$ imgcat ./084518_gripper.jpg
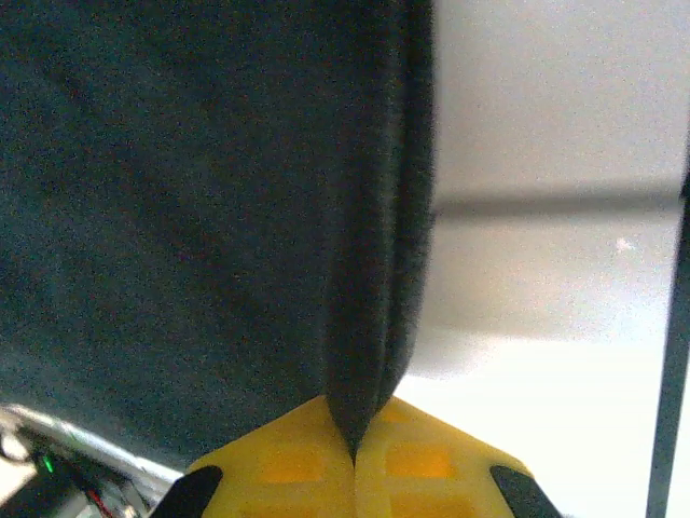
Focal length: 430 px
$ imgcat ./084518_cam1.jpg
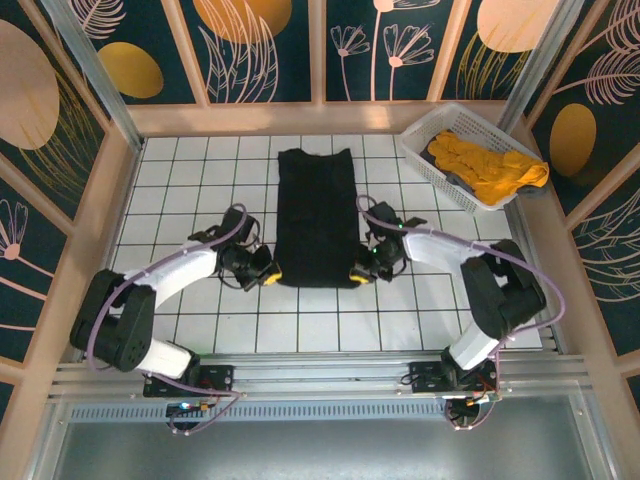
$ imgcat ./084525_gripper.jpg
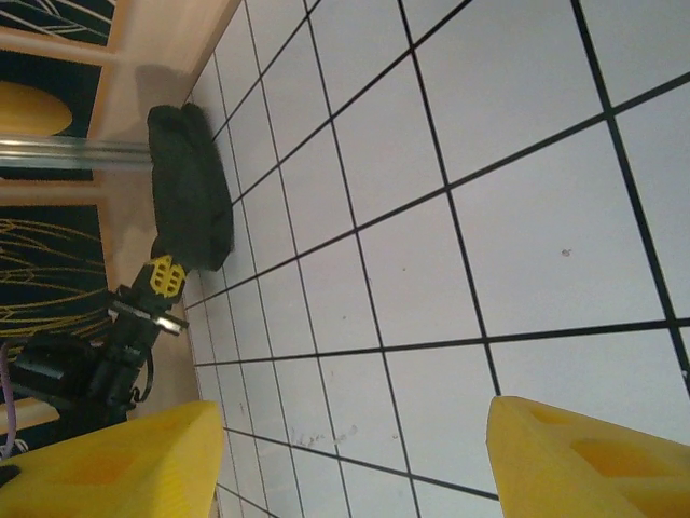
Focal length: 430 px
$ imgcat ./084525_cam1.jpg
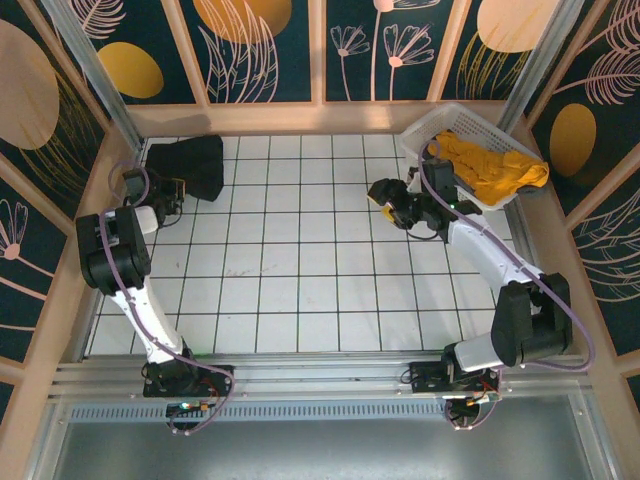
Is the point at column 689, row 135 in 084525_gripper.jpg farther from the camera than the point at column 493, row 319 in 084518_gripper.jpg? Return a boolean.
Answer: true
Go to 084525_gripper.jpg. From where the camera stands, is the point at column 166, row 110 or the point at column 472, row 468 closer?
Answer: the point at column 472, row 468
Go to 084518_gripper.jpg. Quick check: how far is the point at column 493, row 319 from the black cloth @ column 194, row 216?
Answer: 8.5 centimetres
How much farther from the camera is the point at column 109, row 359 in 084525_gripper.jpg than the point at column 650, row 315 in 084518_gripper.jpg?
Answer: 41.7 centimetres
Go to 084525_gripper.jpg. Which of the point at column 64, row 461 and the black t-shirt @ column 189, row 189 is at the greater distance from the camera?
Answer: the black t-shirt @ column 189, row 189
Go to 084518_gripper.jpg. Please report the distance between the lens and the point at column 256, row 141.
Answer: 10.0 centimetres
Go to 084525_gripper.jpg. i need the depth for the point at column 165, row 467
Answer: 6.7 centimetres
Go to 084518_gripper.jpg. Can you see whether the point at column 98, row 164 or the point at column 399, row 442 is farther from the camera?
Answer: the point at column 98, row 164
